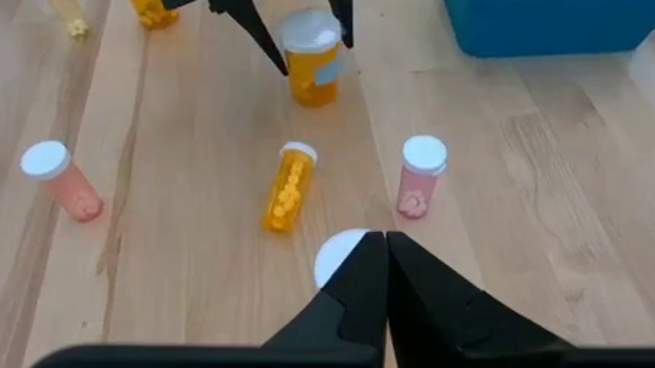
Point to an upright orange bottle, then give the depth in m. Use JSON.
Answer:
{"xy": [314, 57], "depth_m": 0.338}

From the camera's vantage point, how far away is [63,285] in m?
0.300

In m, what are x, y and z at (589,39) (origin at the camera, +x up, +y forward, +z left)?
(0.127, 0.395, -0.230)

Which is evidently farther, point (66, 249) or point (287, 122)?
point (287, 122)

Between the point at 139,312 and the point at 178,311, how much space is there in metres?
0.024

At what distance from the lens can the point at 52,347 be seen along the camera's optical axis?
279mm

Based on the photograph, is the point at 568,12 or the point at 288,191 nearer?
the point at 288,191

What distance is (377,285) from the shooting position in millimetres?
77

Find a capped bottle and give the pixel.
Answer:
(338, 258)

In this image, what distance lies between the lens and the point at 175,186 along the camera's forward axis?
34.1cm

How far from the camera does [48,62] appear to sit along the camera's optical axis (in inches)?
16.74

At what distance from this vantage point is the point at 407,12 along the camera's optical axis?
452mm

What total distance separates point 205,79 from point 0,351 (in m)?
0.245

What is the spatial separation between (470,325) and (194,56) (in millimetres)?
411

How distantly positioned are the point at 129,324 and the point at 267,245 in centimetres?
9.5

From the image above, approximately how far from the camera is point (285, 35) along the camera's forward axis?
0.338m

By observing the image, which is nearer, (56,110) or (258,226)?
(258,226)

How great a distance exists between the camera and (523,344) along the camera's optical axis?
5.7 cm

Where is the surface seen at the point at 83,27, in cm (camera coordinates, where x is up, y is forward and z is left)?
(15.0, 44.3, 23.4)
